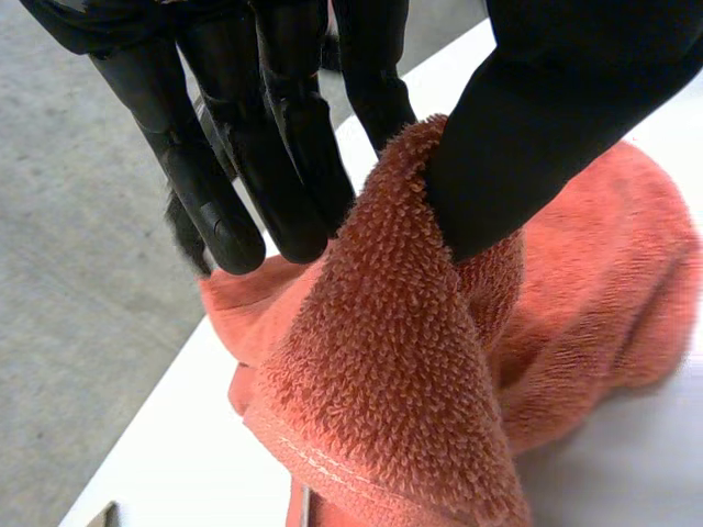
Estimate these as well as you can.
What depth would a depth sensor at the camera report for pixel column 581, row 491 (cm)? 18.8
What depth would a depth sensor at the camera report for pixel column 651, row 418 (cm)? 19.1
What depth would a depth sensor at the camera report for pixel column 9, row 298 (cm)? 63.8
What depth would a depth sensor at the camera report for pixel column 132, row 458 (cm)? 58.5
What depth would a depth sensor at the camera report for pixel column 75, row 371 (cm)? 67.6
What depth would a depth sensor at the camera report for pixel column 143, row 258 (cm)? 75.7
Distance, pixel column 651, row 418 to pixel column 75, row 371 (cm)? 75.6
